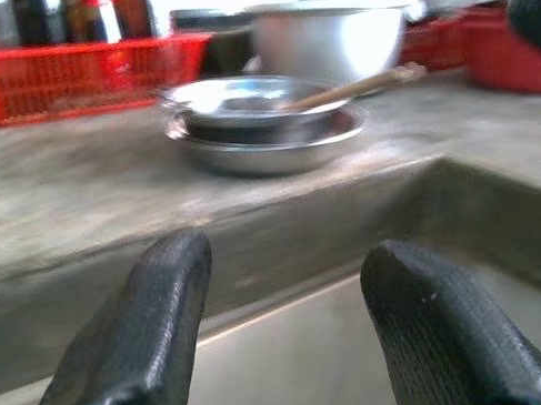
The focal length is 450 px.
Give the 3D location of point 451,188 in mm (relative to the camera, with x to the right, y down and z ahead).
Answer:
(152, -12, 382)

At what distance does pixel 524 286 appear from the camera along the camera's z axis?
0.357 m

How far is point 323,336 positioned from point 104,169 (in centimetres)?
23.2

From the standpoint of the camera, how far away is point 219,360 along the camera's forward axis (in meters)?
0.328

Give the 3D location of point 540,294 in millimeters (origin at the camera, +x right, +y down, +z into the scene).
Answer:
(207, 71, 349)

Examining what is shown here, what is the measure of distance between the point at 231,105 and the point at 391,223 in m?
0.185

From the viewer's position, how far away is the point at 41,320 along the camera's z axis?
9.55 inches

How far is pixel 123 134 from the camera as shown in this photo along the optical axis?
46.4cm

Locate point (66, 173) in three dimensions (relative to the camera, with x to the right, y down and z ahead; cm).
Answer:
(-16.7, -2.4, 36.2)

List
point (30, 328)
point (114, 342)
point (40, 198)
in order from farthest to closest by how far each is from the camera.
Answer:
point (40, 198), point (30, 328), point (114, 342)

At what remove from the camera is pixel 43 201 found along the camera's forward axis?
1.015 ft

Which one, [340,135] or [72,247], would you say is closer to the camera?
[72,247]

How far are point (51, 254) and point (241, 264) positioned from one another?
0.121m

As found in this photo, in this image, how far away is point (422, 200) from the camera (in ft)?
1.297

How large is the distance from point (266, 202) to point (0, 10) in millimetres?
397

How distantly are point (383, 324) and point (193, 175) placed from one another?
0.275 meters

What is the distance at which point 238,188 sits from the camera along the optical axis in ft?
1.062

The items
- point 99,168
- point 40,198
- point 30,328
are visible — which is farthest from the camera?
point 99,168

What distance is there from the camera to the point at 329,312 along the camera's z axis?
375mm

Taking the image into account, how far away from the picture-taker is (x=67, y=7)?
53.3 cm

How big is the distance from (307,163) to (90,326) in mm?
283

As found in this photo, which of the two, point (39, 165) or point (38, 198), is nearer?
point (38, 198)

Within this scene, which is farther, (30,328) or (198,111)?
(198,111)
